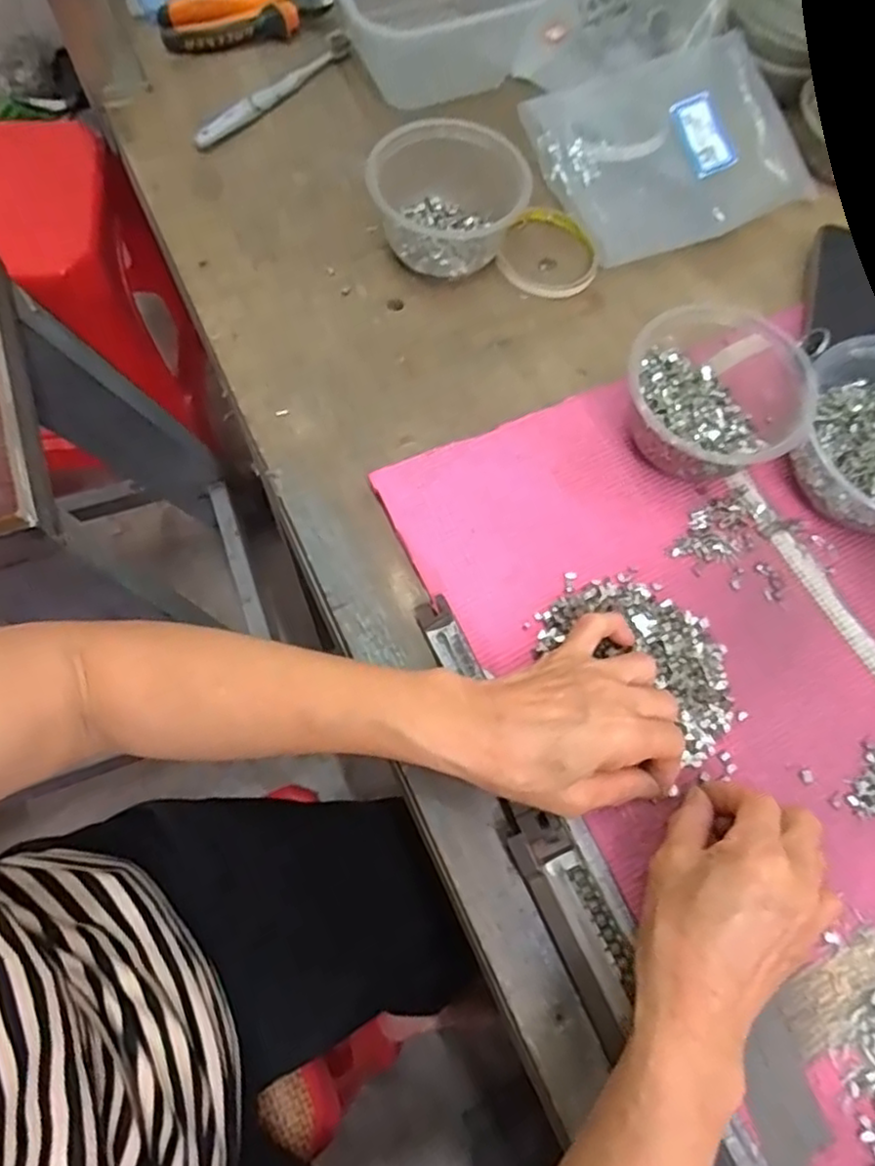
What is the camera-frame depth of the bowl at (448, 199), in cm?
50.6
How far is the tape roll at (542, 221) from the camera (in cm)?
53.5
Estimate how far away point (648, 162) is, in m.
0.541
